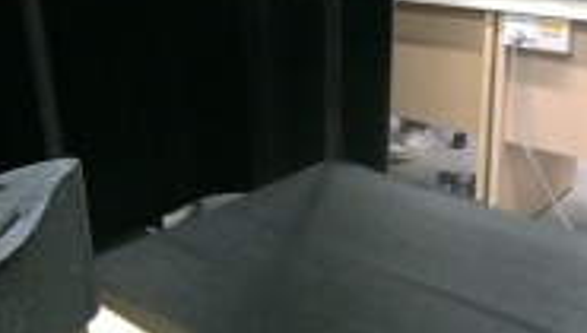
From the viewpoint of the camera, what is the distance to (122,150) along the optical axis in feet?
4.974

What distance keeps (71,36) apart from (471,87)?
1.005 m

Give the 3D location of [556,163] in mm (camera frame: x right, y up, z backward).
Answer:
(736, 8, -1859)

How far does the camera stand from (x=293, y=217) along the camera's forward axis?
0.386 m

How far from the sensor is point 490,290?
30.7 cm

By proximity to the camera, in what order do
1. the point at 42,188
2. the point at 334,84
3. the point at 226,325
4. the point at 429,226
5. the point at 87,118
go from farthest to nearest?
1. the point at 87,118
2. the point at 334,84
3. the point at 429,226
4. the point at 226,325
5. the point at 42,188

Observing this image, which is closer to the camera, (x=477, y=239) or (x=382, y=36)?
(x=477, y=239)

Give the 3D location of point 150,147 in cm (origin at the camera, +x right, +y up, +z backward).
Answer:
(-31.0, 4.4, -156.2)

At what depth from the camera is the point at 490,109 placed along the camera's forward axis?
5.818 feet

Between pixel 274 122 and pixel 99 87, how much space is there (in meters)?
0.425

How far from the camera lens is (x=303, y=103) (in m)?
1.666

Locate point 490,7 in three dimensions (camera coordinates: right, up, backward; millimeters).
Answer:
(493, 396, -1667)

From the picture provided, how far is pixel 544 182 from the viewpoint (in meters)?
1.826

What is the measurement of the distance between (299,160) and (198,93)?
0.298 meters

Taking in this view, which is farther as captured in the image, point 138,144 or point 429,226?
point 138,144

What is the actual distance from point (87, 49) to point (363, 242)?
1164 mm

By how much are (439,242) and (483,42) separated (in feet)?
4.882

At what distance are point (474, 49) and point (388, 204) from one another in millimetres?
1466

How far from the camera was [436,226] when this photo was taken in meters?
0.366

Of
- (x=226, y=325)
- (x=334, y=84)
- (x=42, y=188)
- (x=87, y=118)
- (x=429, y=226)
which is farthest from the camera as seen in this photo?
(x=87, y=118)

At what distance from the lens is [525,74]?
1.702m

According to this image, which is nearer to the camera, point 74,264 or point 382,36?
point 74,264

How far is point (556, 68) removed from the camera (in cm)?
163.6
